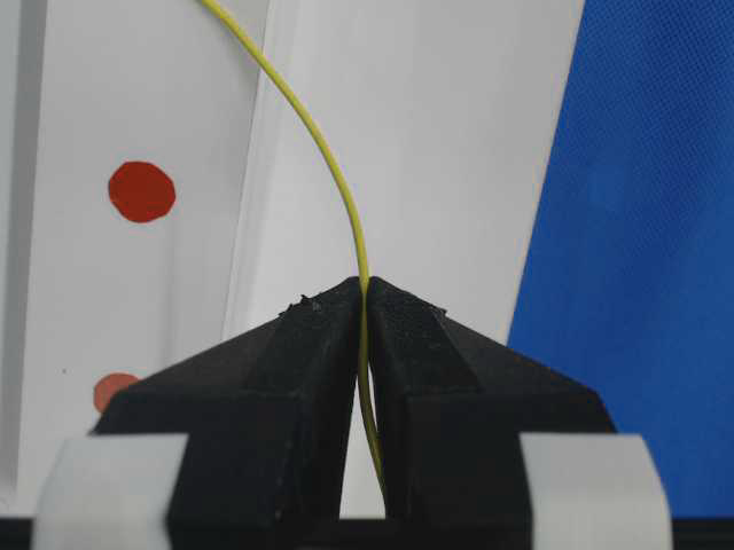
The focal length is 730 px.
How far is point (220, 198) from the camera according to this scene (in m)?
0.19

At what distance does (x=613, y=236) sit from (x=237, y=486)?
185 mm

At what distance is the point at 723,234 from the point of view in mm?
220

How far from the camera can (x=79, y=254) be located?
0.19 metres

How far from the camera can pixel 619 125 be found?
0.21m

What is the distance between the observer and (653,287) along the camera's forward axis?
0.23 m

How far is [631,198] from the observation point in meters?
0.22

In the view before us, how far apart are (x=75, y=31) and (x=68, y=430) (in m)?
0.11

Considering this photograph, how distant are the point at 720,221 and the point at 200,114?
155mm

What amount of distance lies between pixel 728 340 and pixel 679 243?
3.7cm

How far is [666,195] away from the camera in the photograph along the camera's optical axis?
0.22 meters

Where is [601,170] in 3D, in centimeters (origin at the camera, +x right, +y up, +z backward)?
(7.4, 3.0, -21.7)

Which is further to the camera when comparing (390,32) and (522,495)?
(390,32)

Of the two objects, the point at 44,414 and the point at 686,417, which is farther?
the point at 686,417

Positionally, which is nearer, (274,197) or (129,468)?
(129,468)

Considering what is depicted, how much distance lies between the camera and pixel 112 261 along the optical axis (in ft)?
0.64

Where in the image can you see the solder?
(334, 172)

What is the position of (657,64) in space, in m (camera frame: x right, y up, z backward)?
(0.086, 0.058, -0.206)
